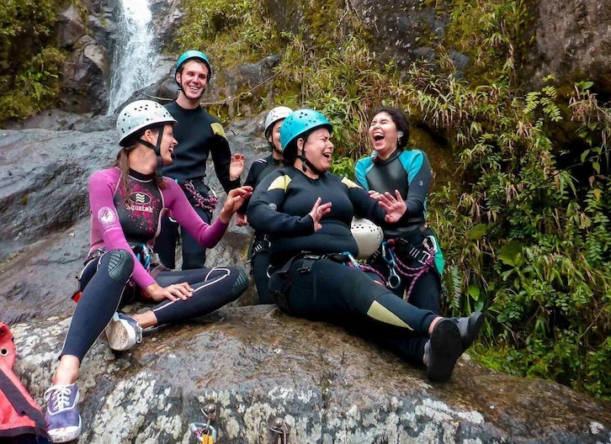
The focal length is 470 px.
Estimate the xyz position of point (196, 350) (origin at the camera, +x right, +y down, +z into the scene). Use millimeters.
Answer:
(-668, 787, 2878)

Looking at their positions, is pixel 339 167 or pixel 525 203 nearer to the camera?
pixel 525 203

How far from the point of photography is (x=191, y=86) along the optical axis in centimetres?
450

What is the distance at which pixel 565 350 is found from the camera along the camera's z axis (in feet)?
14.9

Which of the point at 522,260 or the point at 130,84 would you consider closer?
the point at 522,260

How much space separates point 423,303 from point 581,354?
1.88 meters

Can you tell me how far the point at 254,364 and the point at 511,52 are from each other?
5.21 metres

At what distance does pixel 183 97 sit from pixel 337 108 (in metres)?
3.09

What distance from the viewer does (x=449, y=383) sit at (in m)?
2.87

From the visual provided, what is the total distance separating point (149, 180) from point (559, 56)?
4.59 meters

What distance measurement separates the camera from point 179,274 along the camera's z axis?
11.4ft

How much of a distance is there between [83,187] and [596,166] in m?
6.94

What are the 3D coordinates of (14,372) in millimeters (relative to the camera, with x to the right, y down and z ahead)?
(-1731, 900, 2793)

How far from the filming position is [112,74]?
1459 cm

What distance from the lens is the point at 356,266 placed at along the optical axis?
3363 millimetres

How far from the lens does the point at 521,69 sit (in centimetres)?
583

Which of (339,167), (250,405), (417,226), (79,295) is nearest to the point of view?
(250,405)

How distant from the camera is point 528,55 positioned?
18.7 feet

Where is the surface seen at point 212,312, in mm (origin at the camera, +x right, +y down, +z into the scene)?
(-706, 687, 3565)

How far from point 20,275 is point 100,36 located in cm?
1184

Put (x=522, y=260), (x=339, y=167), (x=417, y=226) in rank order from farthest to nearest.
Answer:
(x=339, y=167), (x=522, y=260), (x=417, y=226)

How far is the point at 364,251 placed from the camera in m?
3.75

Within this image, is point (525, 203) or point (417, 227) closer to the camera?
point (417, 227)
